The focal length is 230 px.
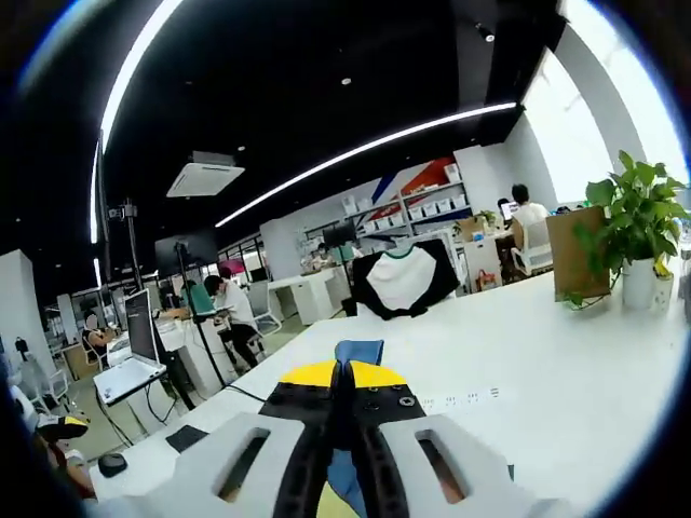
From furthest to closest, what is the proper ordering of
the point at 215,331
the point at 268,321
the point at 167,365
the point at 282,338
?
the point at 282,338, the point at 268,321, the point at 215,331, the point at 167,365

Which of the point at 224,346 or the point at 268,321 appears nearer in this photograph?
the point at 224,346

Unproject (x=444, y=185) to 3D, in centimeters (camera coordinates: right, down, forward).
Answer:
(216.1, -156.7, 435.2)

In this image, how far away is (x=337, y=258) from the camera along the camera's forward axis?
4.08 metres

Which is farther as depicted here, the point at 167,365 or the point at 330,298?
the point at 330,298

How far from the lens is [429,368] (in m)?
0.45

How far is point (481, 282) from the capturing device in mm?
2224

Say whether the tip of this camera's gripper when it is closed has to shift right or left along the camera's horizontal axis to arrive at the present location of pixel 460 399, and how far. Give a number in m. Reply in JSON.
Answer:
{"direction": "right", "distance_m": 0.197}

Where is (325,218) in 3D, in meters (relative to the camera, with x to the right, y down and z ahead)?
(-0.429, -0.966, 5.465)

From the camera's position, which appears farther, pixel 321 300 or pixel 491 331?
pixel 321 300

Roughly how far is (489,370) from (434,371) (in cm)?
12.5

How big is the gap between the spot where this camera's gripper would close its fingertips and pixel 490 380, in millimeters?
372

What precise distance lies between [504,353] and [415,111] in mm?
3587

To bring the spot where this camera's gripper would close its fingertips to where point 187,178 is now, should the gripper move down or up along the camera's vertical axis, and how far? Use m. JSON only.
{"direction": "up", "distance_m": 1.117}

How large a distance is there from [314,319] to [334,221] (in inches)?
106.92

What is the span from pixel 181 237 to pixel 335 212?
4080mm

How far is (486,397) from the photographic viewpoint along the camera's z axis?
0.919 ft

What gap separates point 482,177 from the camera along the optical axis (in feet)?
13.08

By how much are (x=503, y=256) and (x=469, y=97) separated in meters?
2.46

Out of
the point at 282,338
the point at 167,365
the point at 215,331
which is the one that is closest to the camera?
the point at 167,365

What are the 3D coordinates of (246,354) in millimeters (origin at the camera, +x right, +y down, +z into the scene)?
(-953, 953, 1963)

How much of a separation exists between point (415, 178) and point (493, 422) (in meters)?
5.21

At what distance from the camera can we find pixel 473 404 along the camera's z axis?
0.919 feet

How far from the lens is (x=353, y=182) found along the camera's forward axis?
210.23 inches

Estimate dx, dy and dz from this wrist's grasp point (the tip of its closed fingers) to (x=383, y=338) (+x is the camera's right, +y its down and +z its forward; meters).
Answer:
(0.119, 0.202, 0.564)

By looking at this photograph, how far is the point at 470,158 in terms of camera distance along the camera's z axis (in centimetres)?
406.8

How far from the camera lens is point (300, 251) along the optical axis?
561.1 centimetres
